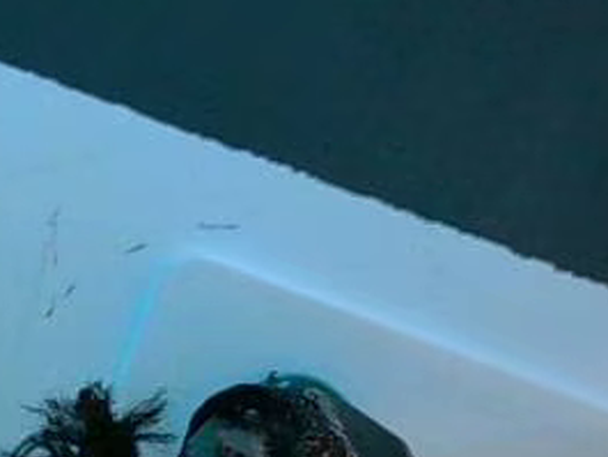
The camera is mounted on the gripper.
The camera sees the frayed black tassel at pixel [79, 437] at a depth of 5.1 inches.
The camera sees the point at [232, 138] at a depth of 5.7 inches.
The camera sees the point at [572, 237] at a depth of 5.9 inches.
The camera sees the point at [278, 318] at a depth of 5.4 inches.
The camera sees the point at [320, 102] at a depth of 5.9 inches.
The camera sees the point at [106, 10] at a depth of 5.9 inches.
